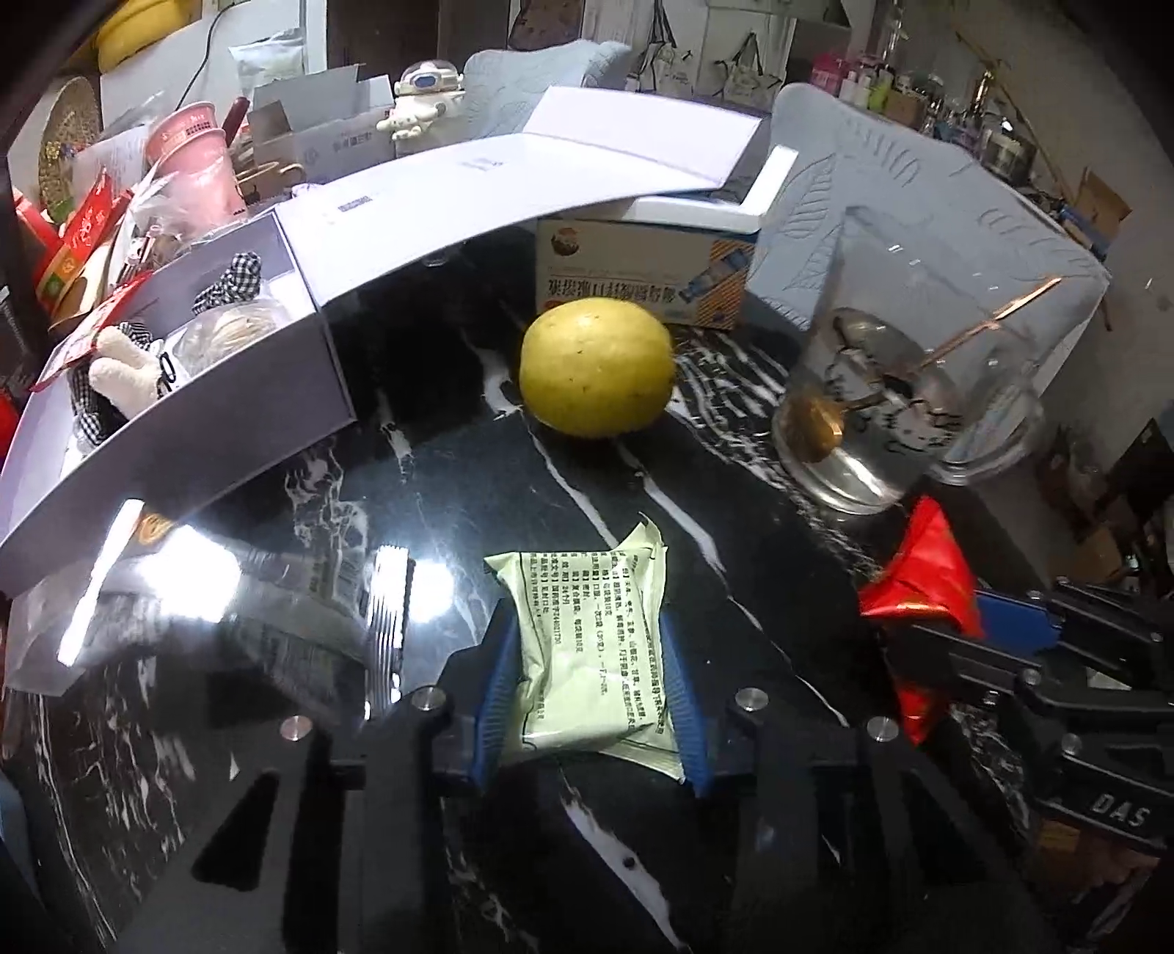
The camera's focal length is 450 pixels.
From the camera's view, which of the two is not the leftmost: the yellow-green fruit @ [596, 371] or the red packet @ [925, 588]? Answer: the red packet
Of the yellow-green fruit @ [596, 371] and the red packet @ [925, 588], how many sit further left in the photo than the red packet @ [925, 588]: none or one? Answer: one
